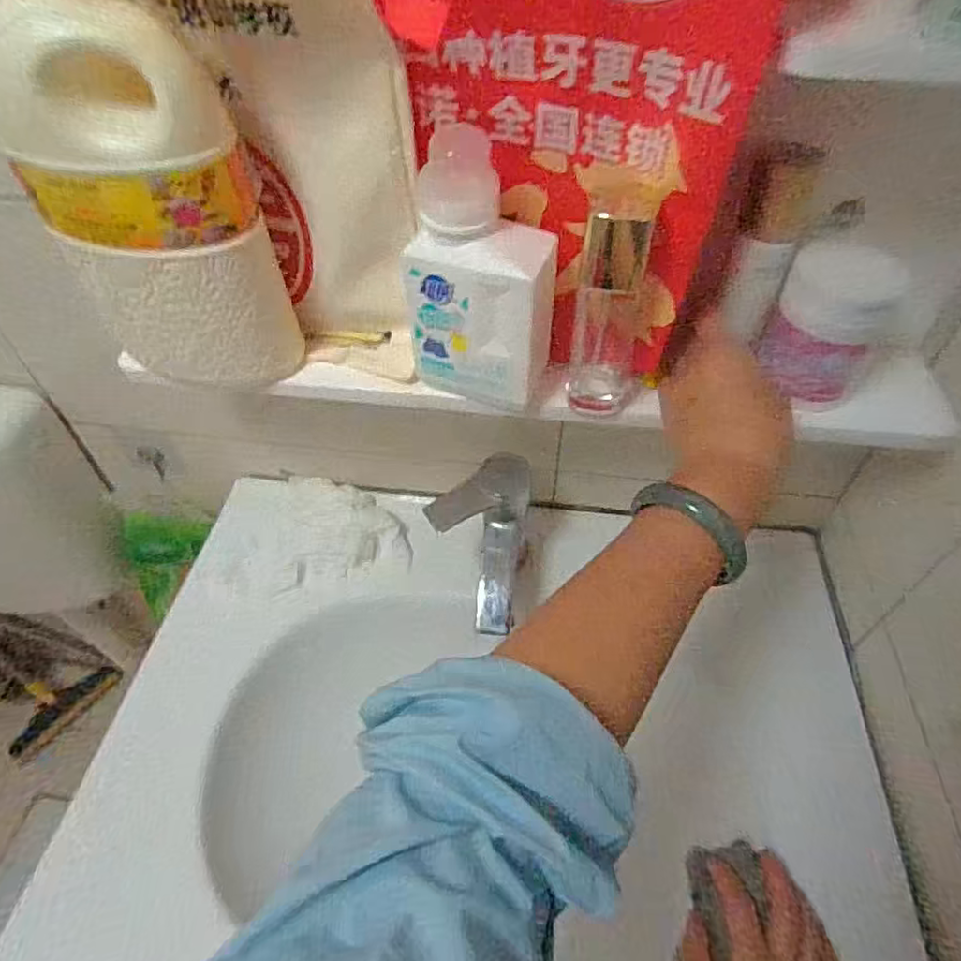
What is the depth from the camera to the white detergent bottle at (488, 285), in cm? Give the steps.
Edges: (479, 129), (458, 395)
Actual span across the line of sight ≈ 17.3 cm
Span in pixels = √((479 - 458)² + (395 - 129)²) = 267 px
Focal length ≈ 610 px
Depth = focal length · actual span / span in pixels = 610 · 17.3 / 267 = 39.5 cm
